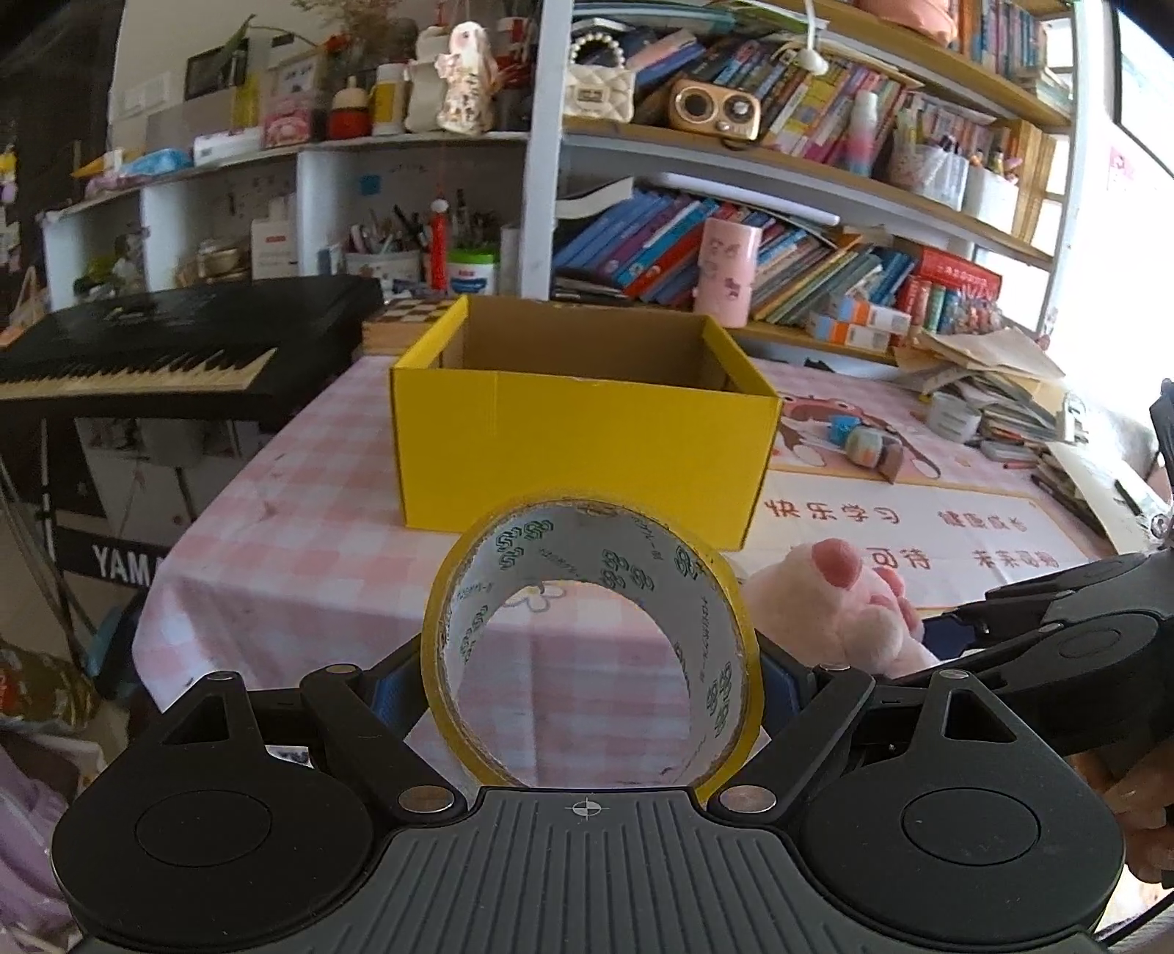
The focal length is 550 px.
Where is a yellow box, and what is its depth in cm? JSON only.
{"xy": [646, 409], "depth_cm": 30.9}
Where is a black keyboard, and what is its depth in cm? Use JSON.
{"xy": [250, 349], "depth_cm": 59.4}
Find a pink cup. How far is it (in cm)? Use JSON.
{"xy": [727, 256], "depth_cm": 71.8}
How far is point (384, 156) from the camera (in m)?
0.860
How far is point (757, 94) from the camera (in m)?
0.642
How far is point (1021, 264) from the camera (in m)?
0.802
